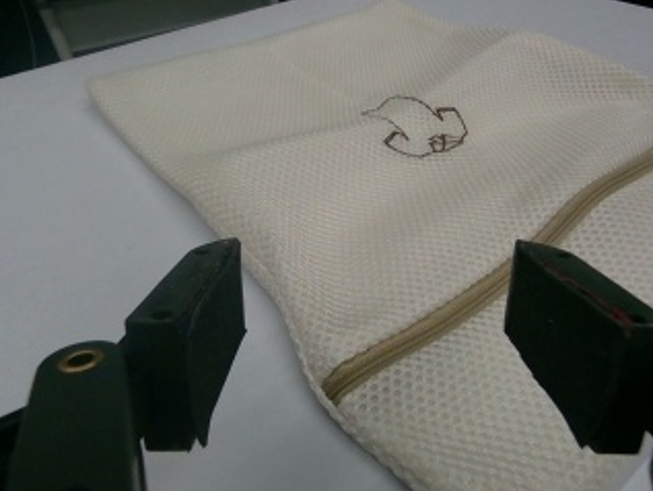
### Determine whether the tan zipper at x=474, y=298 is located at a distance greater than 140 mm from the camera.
yes

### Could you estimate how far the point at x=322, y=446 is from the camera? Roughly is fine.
~15 cm

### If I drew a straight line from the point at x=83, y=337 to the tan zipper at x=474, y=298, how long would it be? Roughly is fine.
~16 cm

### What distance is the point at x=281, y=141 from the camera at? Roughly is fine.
~25 cm

